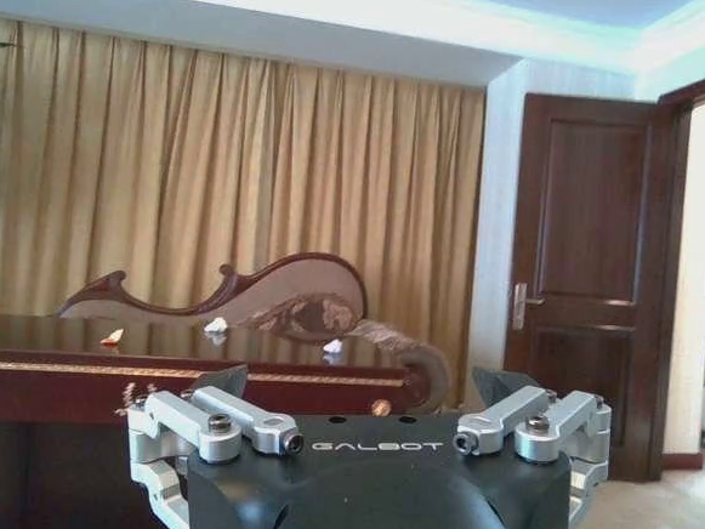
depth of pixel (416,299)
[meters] approximately 3.407 m
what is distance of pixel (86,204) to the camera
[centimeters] approximately 294.4 cm
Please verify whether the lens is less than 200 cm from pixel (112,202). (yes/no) no
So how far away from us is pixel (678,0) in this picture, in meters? approximately 2.447 m
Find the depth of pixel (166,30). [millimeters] approximately 2749 mm
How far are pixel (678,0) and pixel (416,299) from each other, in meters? approximately 2.208 m
